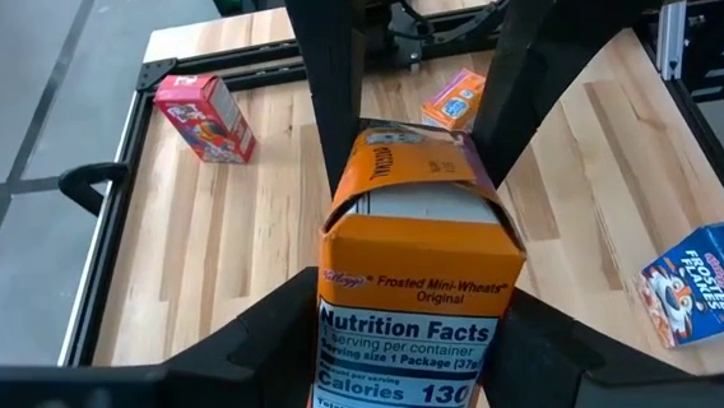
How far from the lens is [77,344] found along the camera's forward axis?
0.46 metres

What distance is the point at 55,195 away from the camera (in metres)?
1.80

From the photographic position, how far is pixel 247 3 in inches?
75.72

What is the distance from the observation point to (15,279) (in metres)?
1.60

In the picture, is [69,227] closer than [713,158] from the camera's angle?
No

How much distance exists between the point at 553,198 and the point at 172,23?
96.42 inches

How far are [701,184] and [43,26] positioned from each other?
326.1cm

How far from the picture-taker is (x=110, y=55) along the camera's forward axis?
2253 mm

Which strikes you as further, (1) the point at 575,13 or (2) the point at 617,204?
(2) the point at 617,204

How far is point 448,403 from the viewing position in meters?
0.09

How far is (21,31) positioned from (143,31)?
34.51 inches

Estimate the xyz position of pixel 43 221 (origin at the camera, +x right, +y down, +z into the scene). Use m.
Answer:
(-1.354, 0.073, 1.731)

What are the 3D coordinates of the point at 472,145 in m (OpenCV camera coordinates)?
(0.029, -0.015, 0.110)

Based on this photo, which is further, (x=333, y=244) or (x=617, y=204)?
(x=617, y=204)

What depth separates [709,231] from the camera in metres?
0.32

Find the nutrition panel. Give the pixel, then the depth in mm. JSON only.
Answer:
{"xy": [347, 333], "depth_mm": 81}

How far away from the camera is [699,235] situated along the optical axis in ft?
1.06

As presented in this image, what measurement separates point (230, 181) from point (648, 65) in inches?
22.99
